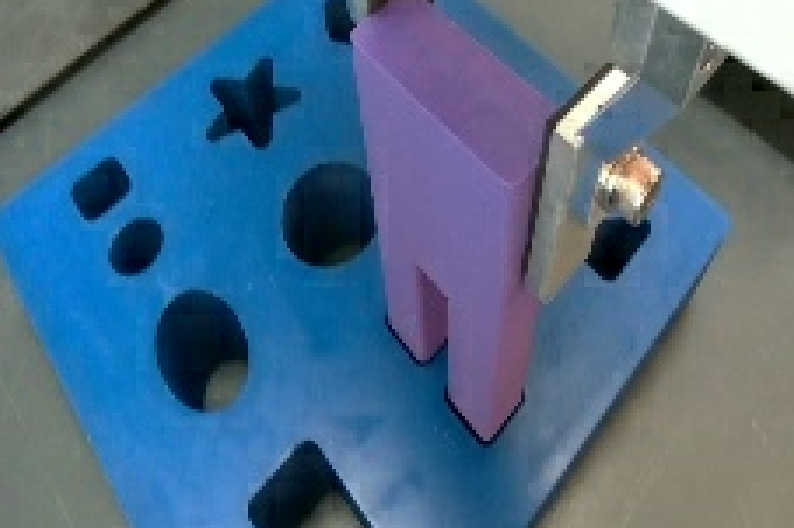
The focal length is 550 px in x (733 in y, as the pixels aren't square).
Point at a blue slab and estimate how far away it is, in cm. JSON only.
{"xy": [445, 508], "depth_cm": 18.5}
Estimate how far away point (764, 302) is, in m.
0.269
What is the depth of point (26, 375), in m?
0.263
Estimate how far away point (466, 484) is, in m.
0.188
